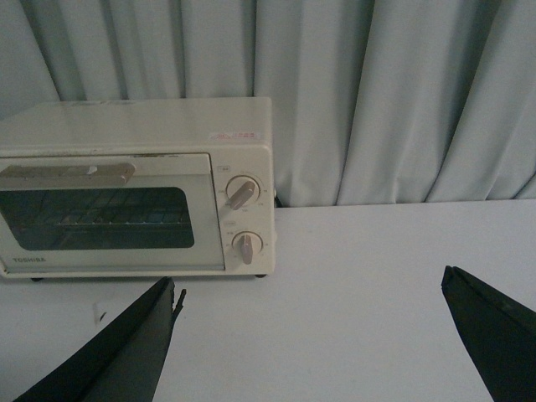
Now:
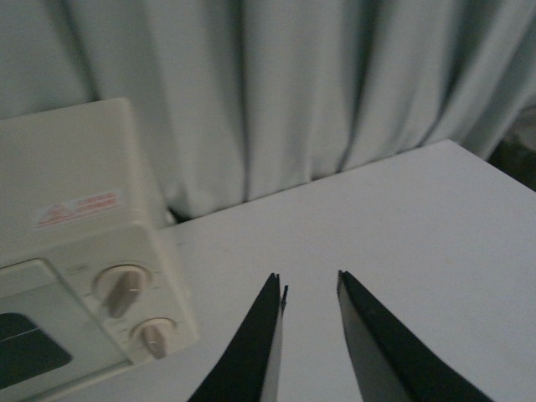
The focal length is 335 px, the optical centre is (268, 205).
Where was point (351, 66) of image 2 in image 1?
[447, 107]
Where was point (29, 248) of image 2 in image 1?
[205, 145]
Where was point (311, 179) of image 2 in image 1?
[396, 201]
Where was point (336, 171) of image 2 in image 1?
[422, 200]
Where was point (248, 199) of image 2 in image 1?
[337, 203]
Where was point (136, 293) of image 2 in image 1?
[250, 197]
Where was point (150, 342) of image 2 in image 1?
[244, 245]
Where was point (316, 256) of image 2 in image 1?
[384, 254]
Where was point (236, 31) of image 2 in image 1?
[357, 65]
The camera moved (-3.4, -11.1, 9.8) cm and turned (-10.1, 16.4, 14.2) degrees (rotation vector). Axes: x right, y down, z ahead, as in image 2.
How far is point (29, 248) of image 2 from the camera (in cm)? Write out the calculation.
Same point in image 1: (205, 145)
Lens distortion: small
Corrected for the turn = (205, 145) rotated by (10.1, -16.4, -14.2) degrees = (68, 105)
Disparity in y = 105 − 248 = -143 px
Pixels from centre = 105 − 205 = -100 px
Depth = (focal length × move down − pixels from centre × move ahead) / disparity = (335 × (-11.1) − (-100) × 9.8) / (-143) = (-3718.5 − (-980)) / (-143) = -2738.5 / (-143) = 19.2 cm
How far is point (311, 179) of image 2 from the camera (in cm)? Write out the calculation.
Same point in image 1: (396, 201)
Lens distortion: small
Corrected for the turn = (396, 201) rotated by (10.1, -16.4, -14.2) degrees = (285, 125)
Disparity in y = 125 − 179 = -54 px
Pixels from centre = 125 − 205 = -80 px
Depth = (focal length × move down − pixels from centre × move ahead) / disparity = (335 × (-11.1) − (-80) × 9.8) / (-54) = (-3718.5 − (-784)) / (-54) = -2934.5 / (-54) = 54.3 cm
